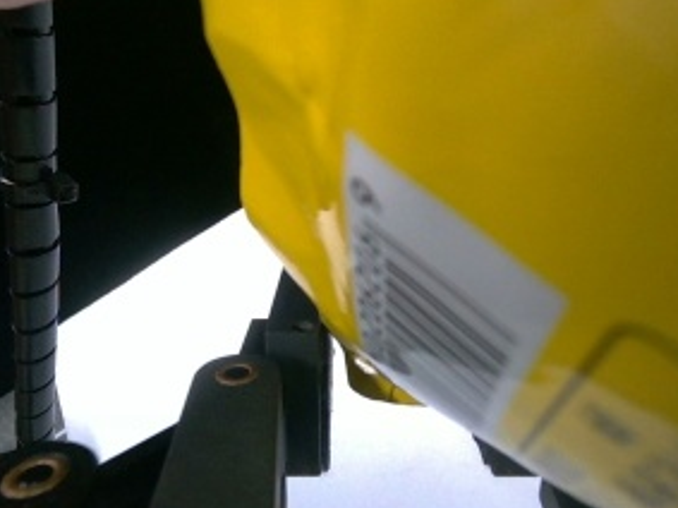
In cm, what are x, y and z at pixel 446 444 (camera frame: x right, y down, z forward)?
(4.5, 8.0, 21.5)

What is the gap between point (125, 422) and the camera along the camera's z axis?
27.8cm

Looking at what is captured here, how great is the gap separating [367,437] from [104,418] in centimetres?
15.3

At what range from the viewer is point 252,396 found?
0.236 feet

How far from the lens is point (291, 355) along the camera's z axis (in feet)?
0.28

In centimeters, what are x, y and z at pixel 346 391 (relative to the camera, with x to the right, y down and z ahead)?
(0.4, 6.6, 24.8)

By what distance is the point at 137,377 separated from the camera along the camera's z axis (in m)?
0.30

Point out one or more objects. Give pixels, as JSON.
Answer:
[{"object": "barcode label", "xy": [442, 312]}]

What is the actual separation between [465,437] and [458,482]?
0.02m

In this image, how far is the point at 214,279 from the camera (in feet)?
1.10

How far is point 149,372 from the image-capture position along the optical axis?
0.30 m

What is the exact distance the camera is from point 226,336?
298 mm

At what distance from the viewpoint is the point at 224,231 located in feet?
1.21

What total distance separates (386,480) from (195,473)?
173 millimetres
